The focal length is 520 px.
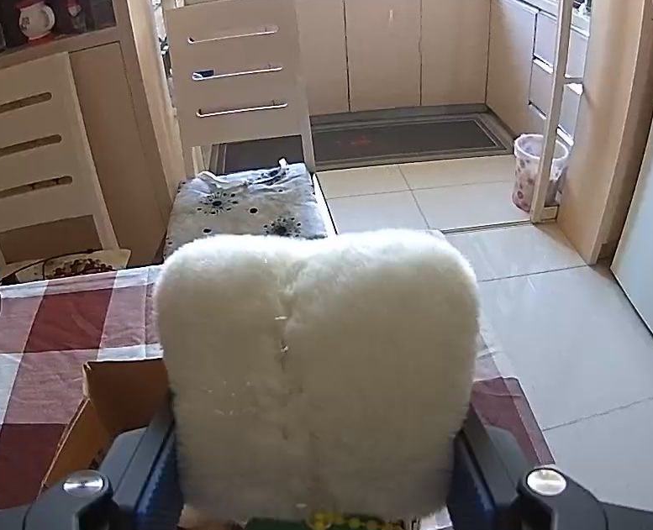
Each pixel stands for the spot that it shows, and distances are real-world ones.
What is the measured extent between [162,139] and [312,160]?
16.67 inches

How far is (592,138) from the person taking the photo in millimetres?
1524

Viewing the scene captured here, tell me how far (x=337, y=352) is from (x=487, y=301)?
1.568 metres

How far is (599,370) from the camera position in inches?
51.92

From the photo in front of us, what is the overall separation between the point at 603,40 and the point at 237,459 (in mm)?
1678

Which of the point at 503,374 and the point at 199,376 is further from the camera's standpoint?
the point at 503,374

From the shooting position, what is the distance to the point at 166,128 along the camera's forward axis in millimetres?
1310

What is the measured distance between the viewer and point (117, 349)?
53.5 cm

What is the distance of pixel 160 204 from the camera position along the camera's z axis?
4.300 feet

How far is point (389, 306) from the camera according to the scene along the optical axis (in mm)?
94

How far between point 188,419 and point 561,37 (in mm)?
1724

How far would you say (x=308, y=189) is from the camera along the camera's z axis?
4.334ft

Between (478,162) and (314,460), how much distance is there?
7.585ft

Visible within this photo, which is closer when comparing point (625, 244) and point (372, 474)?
point (372, 474)

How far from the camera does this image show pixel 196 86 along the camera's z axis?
1.303 m

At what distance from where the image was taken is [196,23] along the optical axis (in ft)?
3.991

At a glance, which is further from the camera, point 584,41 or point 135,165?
point 584,41

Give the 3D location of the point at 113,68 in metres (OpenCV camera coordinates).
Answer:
(-0.498, -0.459, 1.077)

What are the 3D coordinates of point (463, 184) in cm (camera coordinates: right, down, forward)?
(57.7, -33.7, 210.6)

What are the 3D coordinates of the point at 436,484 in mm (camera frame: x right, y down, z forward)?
(23, 45, 97)

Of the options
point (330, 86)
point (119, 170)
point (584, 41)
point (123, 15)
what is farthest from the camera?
point (330, 86)

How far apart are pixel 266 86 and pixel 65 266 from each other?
696 mm

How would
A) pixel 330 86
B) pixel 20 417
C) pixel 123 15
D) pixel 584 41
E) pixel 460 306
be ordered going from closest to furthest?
pixel 460 306
pixel 20 417
pixel 123 15
pixel 584 41
pixel 330 86
